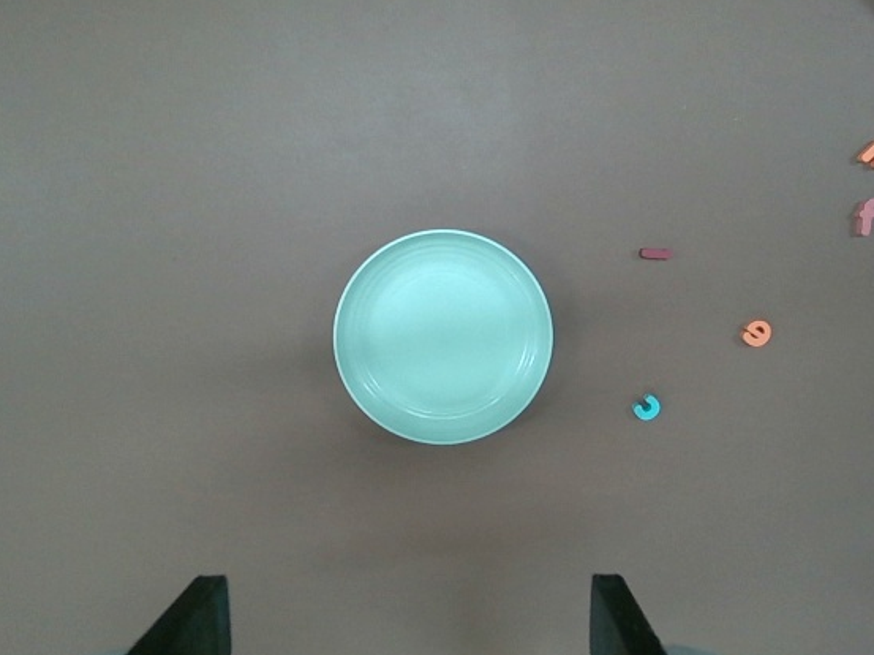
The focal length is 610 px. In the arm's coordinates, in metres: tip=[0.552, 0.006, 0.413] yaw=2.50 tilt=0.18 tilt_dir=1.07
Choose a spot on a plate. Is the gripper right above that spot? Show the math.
Plate: pixel (443, 334)
Going straight down, the gripper lands at: (427, 304)
Offset right in the image: about 0.014 m
Offset up in the image: about -0.029 m
Image right, in the arm's axes = (cos(yaw), sin(yaw)) = (cos(2.50), sin(2.50)) = (-0.801, 0.598)
Image up, in the arm's axes = (-sin(yaw), cos(yaw)) = (-0.598, -0.801)
Move = offset right * image right + offset up * image up = 0.014 * (-0.801, 0.598) + (-0.029) * (-0.598, -0.801) = (0.006, 0.032) m
New position = tip + move = (0.552, 0.006) + (0.006, 0.032) = (0.558, 0.038) m
Length of the move = sqrt(0.006^2 + 0.032^2) = 0.033 m
Lined up (within 0.02 m)? 0.033 >= 0.02, so no
